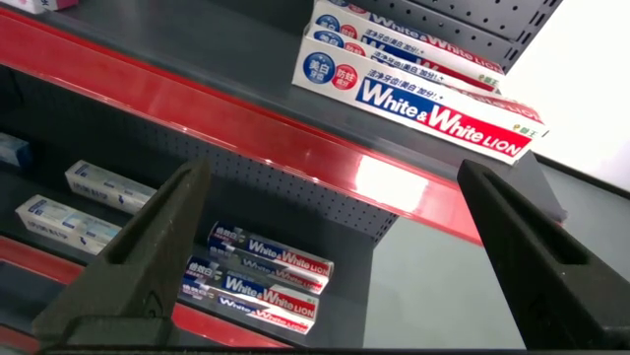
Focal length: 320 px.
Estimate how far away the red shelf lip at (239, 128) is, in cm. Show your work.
True size ≈ 4.0 cm
Opposite edges: (231, 150), (249, 103)
Apparent size = √((249 - 231)² + (150 - 103)²) = 50 px
Depth = focal length · true size / apparent size = 320 · 4.0 / 50 = 25.6 cm
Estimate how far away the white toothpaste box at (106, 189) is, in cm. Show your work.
True size ≈ 5.7 cm
Opposite edges: (102, 202), (113, 174)
Apparent size = √((113 - 102)² + (202 - 174)²) = 30 px
Depth = focal length · true size / apparent size = 320 · 5.7 / 30 = 60.8 cm
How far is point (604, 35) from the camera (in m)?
1.662
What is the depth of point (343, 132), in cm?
25.0
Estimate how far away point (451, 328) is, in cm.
129.5
